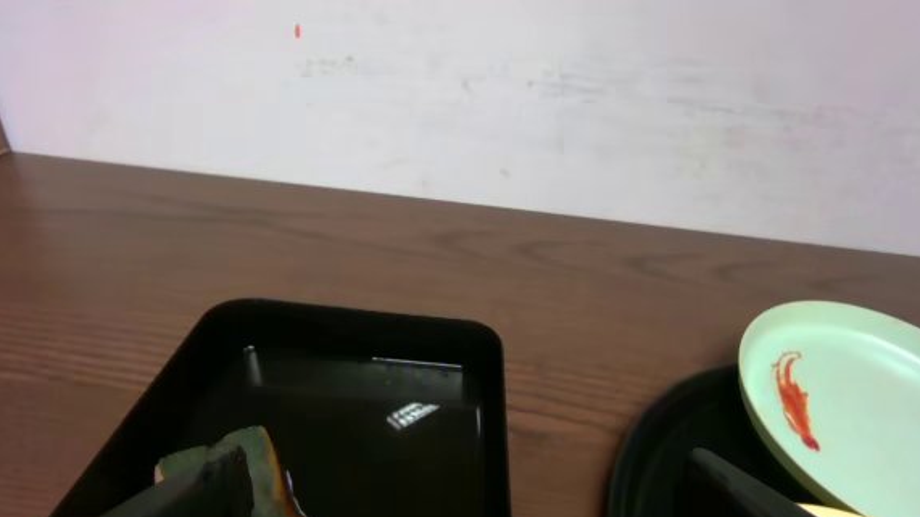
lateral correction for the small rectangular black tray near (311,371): Left.
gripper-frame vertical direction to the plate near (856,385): Down.
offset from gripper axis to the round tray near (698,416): 6 inches right and 6 inches down.
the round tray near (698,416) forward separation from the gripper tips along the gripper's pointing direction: 8 inches.
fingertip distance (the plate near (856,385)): 15 inches.
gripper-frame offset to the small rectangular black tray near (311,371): 4 inches left, 5 inches down and 8 inches forward.
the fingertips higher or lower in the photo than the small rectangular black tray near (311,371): Lower.
